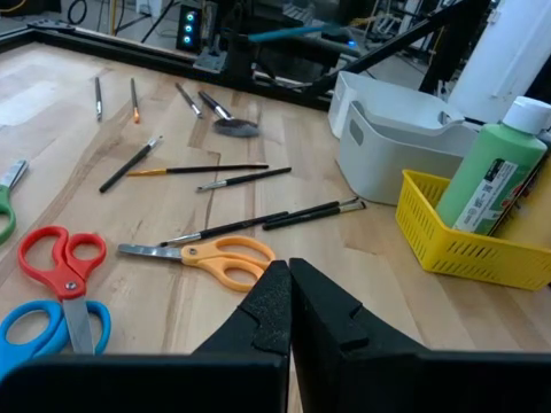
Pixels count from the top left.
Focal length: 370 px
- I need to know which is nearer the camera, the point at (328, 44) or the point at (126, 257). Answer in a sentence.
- The point at (126, 257) is closer.
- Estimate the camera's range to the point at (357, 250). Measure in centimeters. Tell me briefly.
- 36.3 cm or so.
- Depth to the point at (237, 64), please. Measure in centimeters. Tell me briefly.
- Somewhere near 67.4 cm.
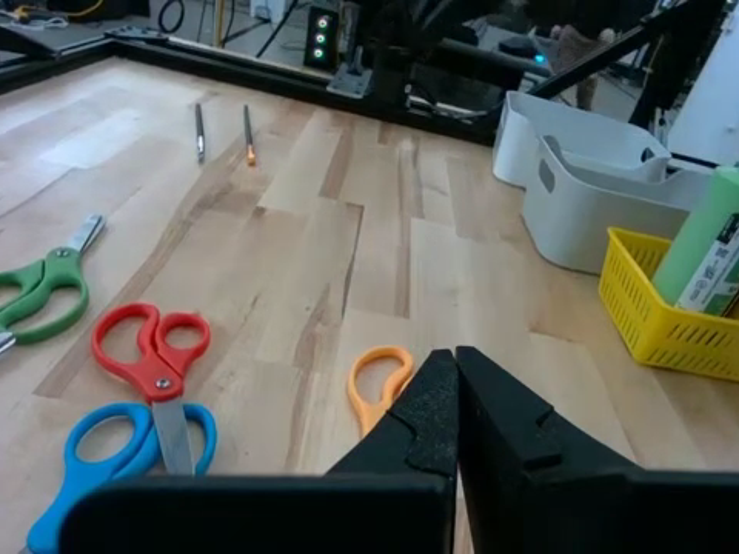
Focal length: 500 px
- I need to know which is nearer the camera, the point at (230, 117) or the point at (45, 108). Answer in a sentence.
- The point at (45, 108) is closer.
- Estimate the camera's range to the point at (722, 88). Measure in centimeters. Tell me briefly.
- 315.4 cm or so.
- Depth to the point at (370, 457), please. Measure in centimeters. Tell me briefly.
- Somewhere near 6.1 cm.
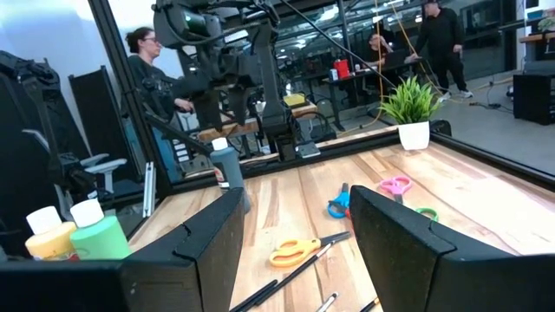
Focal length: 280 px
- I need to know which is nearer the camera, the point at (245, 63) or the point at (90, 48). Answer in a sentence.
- The point at (245, 63) is closer.
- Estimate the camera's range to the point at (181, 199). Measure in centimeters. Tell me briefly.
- 73.7 cm or so.
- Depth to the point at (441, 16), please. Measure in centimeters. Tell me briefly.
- Somewhere near 354.5 cm.
